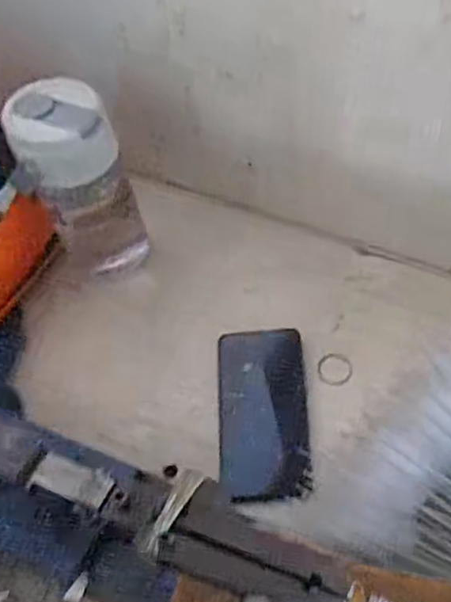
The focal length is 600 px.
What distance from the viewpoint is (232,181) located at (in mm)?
656

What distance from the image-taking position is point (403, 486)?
0.393 meters

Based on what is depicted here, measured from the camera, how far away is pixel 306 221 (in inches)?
25.40

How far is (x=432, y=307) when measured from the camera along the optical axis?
0.551 metres

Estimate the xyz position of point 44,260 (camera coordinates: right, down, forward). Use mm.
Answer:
(-170, -29, 638)

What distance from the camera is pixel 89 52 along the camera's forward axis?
625 mm

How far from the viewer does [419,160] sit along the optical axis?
545 millimetres

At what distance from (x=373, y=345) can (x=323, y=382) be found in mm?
59

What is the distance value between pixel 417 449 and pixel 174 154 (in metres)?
0.385

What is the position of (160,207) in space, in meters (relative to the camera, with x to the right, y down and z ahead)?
(-0.061, -0.083, 0.659)

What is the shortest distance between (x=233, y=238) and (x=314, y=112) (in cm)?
14.5

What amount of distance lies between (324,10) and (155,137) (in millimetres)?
200

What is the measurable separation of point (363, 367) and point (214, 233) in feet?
0.728

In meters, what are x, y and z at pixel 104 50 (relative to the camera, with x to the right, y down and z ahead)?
(-0.098, -0.203, 0.617)

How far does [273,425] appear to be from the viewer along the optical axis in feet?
1.639

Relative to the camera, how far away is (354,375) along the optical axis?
530 mm

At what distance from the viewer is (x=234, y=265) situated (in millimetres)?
656
